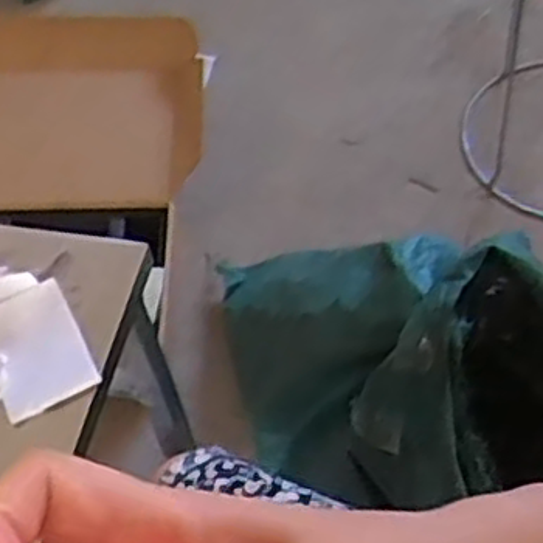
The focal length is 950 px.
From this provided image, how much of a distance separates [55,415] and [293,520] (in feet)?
2.010

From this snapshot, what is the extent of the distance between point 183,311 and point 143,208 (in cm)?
19.3

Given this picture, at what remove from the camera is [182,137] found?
1.594 metres

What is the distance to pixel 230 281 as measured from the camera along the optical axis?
151.0 centimetres

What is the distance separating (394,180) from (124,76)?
0.492 m

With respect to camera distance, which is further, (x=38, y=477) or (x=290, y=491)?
(x=290, y=491)

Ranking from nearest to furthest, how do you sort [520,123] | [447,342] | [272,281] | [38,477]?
1. [38,477]
2. [447,342]
3. [272,281]
4. [520,123]

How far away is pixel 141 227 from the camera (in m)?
1.613

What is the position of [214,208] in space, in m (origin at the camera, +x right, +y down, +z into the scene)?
(-0.095, -0.106, 1.619)

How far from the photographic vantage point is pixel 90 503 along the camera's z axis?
0.831 ft

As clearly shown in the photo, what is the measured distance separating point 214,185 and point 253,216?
102 millimetres

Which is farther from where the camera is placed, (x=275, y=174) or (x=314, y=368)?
(x=275, y=174)

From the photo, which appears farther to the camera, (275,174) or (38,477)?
(275,174)

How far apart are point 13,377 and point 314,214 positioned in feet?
2.968

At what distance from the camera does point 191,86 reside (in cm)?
162.0

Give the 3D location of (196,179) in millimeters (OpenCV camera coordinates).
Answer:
(-124, -154, 1595)

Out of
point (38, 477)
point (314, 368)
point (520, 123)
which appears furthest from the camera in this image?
point (520, 123)

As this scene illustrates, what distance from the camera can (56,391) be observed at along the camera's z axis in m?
0.841

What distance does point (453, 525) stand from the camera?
288mm

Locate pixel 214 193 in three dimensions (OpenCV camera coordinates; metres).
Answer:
(-0.094, -0.131, 1.604)

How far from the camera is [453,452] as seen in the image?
3.183ft

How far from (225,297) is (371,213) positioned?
0.352 m

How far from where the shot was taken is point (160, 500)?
25.9 cm
